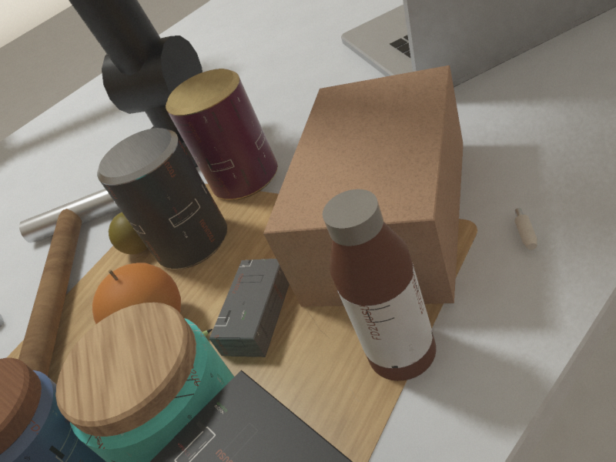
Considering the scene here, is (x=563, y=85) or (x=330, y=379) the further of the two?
(x=563, y=85)

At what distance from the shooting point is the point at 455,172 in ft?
1.470

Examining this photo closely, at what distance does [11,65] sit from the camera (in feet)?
12.441

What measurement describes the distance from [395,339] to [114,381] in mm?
161

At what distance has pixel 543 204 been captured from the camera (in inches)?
17.04

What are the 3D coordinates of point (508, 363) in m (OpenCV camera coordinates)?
(0.124, 0.082, 0.348)

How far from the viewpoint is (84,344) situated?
0.340 metres

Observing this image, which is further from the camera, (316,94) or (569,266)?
(316,94)

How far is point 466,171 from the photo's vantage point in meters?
0.489

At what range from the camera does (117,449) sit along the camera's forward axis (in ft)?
0.992

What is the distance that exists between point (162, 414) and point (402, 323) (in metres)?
0.142

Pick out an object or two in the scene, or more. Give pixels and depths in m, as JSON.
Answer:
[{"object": "bottle", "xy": [378, 286], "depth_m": 0.302}]

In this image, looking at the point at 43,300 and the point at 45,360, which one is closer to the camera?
the point at 45,360

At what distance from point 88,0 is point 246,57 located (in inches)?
12.96

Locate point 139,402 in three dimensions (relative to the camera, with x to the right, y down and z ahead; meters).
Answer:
(-0.088, 0.089, 0.293)

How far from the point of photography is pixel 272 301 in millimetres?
427

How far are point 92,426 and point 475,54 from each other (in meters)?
0.484

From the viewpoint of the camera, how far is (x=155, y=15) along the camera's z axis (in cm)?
354.6
